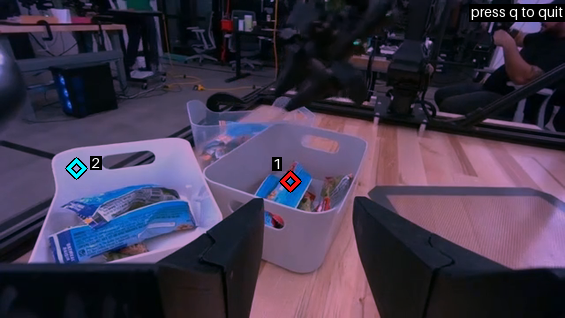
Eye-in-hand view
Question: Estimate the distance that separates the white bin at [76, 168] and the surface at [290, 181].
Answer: 24.5 cm

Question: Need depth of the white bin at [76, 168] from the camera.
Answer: 31.3 cm

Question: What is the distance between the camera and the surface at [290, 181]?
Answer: 36.5 cm

